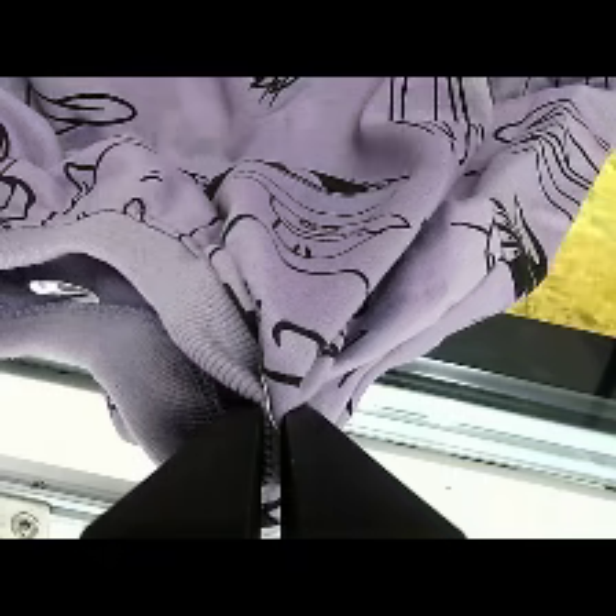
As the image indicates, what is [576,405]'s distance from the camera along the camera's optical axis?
1.372 ft

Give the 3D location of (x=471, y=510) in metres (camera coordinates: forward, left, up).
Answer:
(0.446, -0.145, -0.120)

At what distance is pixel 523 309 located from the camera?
0.40 meters

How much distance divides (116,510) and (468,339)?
34.6 centimetres

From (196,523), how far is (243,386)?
0.04m

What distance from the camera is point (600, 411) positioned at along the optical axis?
41.9 centimetres

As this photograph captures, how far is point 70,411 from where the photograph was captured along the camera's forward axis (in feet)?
1.43

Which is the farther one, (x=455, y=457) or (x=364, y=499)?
(x=455, y=457)

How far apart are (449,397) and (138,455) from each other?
0.716 feet

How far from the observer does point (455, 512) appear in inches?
17.60

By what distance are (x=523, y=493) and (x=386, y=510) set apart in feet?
1.24

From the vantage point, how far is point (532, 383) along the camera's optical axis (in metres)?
0.42

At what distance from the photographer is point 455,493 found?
443mm

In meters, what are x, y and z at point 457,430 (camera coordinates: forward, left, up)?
(0.428, -0.130, -0.061)

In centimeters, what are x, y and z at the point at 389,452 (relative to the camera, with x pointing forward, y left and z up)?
(43.5, -8.4, -7.8)

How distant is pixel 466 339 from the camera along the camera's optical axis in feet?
1.34

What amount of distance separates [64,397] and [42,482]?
0.07 meters

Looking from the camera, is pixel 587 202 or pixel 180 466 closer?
pixel 180 466

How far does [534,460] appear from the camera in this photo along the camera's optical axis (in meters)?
0.43

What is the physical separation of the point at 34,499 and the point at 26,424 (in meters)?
0.06
